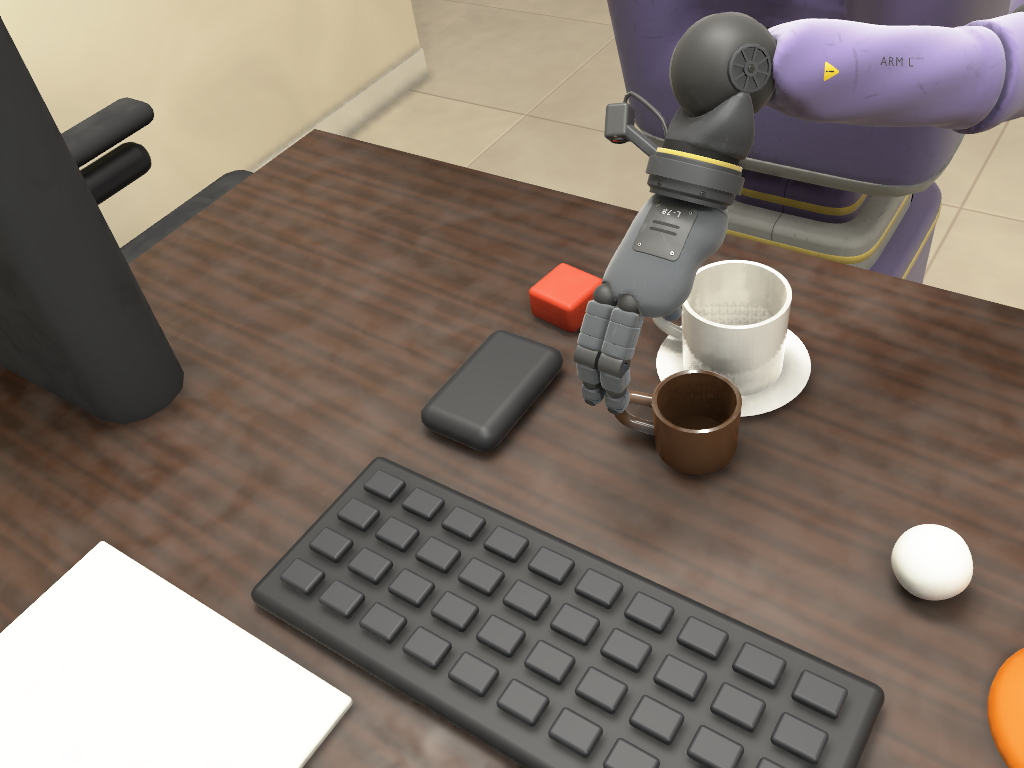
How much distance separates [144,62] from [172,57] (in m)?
0.08

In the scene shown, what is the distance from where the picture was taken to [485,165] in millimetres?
2543

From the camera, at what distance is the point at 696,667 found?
0.61m

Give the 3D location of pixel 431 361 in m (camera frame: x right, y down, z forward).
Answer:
(-0.077, -0.021, 0.893)

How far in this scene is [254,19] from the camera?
236.2 centimetres

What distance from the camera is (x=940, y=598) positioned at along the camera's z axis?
0.63 metres

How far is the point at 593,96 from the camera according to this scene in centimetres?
274.0

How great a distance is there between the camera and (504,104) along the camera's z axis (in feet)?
9.10

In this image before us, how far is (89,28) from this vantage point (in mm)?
2012

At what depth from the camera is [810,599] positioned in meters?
0.66

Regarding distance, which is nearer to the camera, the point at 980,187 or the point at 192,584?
the point at 192,584

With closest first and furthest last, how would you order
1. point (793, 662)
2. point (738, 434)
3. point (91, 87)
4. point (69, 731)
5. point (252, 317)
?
point (793, 662), point (69, 731), point (738, 434), point (252, 317), point (91, 87)

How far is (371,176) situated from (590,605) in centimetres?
67.8

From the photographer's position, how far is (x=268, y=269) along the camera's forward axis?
1035mm

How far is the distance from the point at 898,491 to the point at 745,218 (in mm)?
701

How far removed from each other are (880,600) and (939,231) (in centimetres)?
167.9

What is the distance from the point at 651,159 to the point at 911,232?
882 mm

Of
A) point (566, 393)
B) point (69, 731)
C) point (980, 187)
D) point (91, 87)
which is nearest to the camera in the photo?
point (69, 731)

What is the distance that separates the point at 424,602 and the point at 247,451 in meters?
0.25

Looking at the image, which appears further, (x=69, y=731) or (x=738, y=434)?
(x=738, y=434)

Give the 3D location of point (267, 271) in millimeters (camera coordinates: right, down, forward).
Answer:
(-270, -124, 1033)

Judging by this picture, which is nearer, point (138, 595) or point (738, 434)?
point (138, 595)

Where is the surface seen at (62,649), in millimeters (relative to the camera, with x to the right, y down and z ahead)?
(-338, 200, 703)
